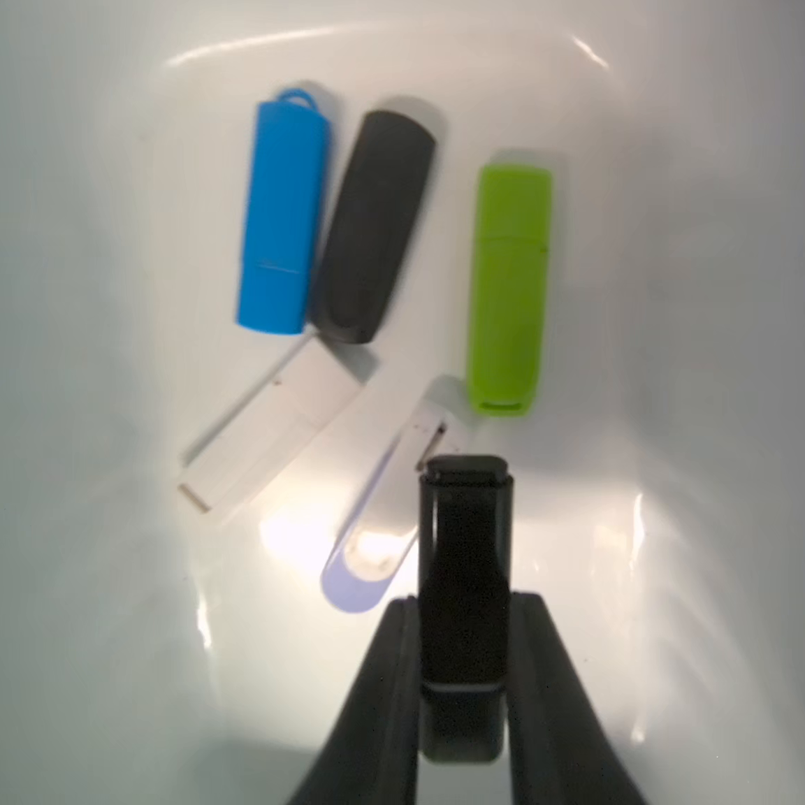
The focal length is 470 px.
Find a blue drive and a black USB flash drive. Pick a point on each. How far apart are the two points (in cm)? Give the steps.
Blue drive: at (283, 213), depth ≈ 11.5 cm
Black USB flash drive: at (465, 540), depth ≈ 8.1 cm
Offset across the image ≈ 7.7 cm
Depth offset = 11.5 − 8.1 = 3.4 cm
Distance = √(offset across the image² + depth offset²) = √(7.7² + 3.4²) = 8.4 cm
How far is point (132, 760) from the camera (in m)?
0.118
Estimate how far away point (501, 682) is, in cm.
8.1
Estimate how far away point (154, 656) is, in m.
0.126
